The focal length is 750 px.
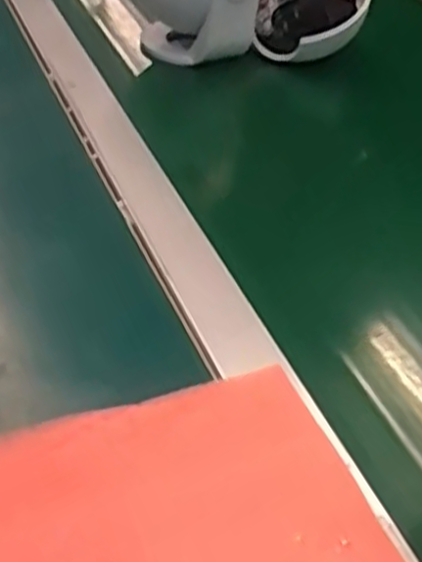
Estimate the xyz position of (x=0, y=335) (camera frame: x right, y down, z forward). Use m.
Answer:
(-0.114, 0.029, 0.396)

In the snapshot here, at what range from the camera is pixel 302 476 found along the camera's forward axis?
0.329 metres

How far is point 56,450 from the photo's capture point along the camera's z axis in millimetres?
323

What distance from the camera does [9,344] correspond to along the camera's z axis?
1.287 feet

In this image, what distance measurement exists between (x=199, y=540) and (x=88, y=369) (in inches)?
5.01

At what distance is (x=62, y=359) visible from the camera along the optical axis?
396mm

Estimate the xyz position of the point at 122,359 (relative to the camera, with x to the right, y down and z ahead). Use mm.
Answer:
(-48, 43, 404)

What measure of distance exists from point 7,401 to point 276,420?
136mm

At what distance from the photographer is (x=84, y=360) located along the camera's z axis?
0.399 m

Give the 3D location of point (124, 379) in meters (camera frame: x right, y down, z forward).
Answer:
(-0.046, 0.053, 0.395)

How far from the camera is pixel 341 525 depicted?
0.313 metres

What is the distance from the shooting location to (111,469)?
320 millimetres

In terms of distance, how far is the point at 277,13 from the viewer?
2.405 feet

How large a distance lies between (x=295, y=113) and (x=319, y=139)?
1.69 inches

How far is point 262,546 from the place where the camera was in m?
0.301

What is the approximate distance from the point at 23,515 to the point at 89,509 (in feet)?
0.090

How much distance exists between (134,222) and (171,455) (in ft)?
0.655

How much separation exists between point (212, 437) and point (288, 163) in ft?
1.748
